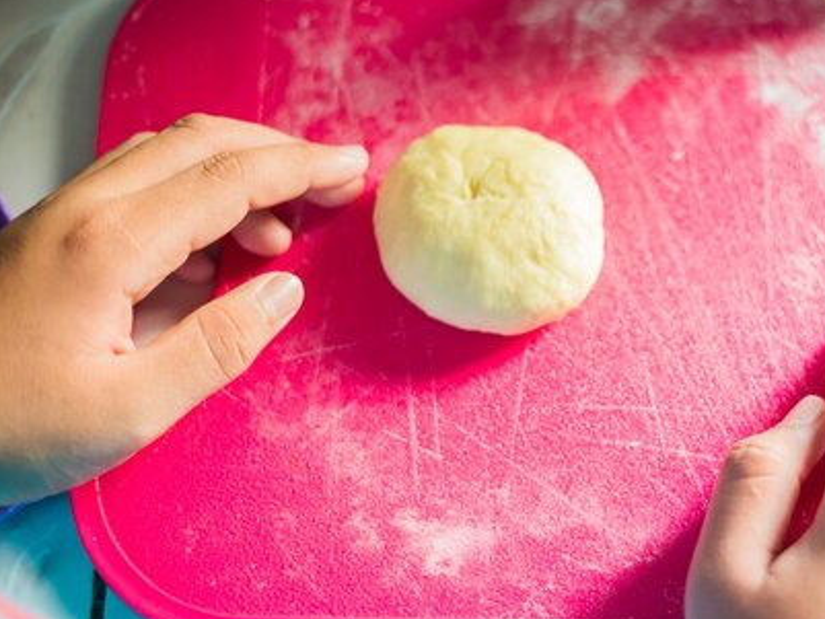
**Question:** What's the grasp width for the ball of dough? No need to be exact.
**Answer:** 70 mm

